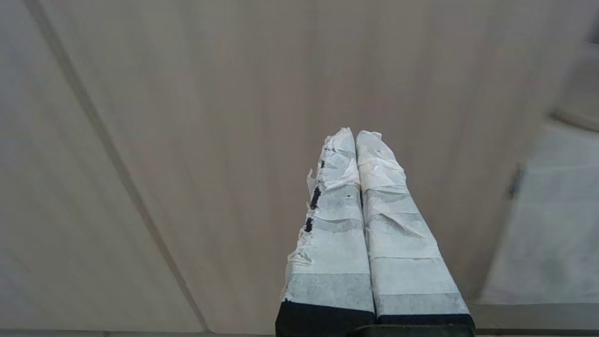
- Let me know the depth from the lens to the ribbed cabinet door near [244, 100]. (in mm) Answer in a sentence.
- In camera coordinates, the ribbed cabinet door near [244, 100] has a depth of 306 millimeters.
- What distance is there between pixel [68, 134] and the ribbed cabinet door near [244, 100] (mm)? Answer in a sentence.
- Measured point to point, pixel [68, 134] and the ribbed cabinet door near [244, 100] are 164 millimeters apart.
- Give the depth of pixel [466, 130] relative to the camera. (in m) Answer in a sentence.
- Pixel [466, 130] has a depth from the camera of 0.316 meters.
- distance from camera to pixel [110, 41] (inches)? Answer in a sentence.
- From the lens, pixel [110, 41] is about 10.8 inches away.
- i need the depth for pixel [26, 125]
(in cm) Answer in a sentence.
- The depth of pixel [26, 125] is 33.3 centimeters.
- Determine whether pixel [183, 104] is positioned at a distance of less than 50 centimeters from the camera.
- Yes
